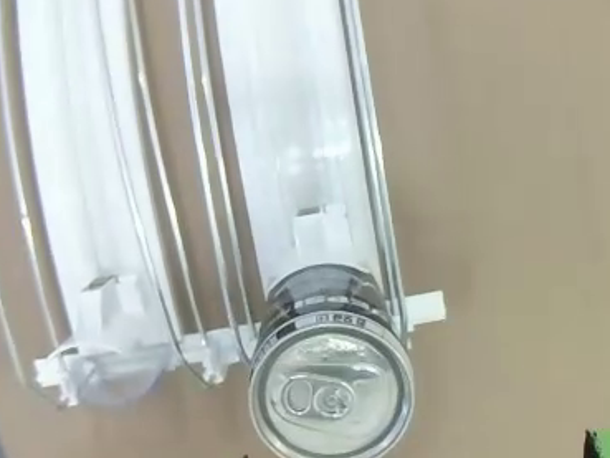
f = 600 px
Query: I'd like the distance from the camera to the dispenser lane at (278, 80). Answer in centimetres. Leave out the unit.
Result: 31.3
Query: Tell me the distance from the camera to the spot at pixel (343, 253). Answer in centimetres. Leave out the unit.
Result: 32.0
Query: Need depth of the spot at pixel (177, 341) from the camera. Answer in centimetres. Leave out the unit.
Result: 33.2
Query: how far away is the spot at pixel (331, 172) from the camera in this shot
Answer in centimetres. Leave out the unit.
Result: 31.9
Query: Please tell me the depth of the spot at pixel (12, 280) as seen from the camera. Answer in centimetres. Leave out the unit.
Result: 33.6
Query: What's the z-distance of the spot at pixel (263, 0) from the camera (centimetres)? Leave out the unit.
Result: 30.8
Query: Find the distance between the spot at pixel (233, 344) and the camera. Answer in centimetres. Leave out the unit.
Result: 33.5
